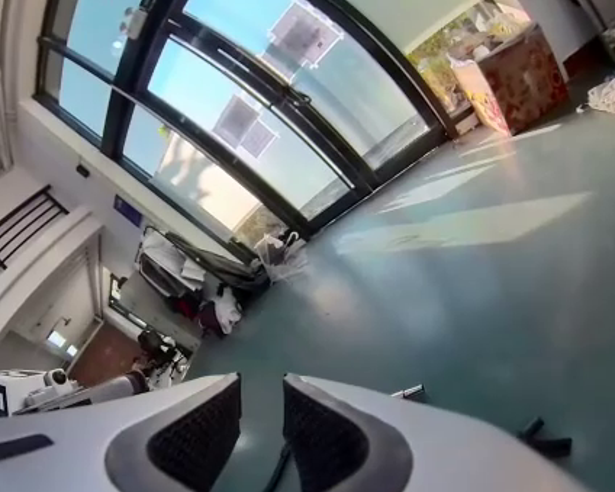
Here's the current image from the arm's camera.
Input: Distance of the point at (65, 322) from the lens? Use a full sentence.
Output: The photo places the point at (65, 322) at a depth of 2.36 meters.
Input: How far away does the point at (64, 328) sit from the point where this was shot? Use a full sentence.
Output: Relative to the camera, the point at (64, 328) sits at a depth of 2.49 meters.
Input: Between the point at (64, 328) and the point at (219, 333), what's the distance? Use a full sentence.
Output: The vector from the point at (64, 328) to the point at (219, 333) has a length of 3.76 meters.
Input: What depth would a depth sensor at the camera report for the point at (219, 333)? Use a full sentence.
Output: As far as I can tell, the point at (219, 333) is 2.29 meters from the camera.
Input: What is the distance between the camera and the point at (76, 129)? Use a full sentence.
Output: The point at (76, 129) sits 1.71 meters from the camera.
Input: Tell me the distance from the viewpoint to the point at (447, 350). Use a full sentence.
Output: The point at (447, 350) has a depth from the camera of 0.73 meters.
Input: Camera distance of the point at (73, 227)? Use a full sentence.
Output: In this image, the depth of the point at (73, 227) is roughly 1.95 meters.
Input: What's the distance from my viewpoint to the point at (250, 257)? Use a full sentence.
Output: The photo places the point at (250, 257) at a depth of 2.76 meters.
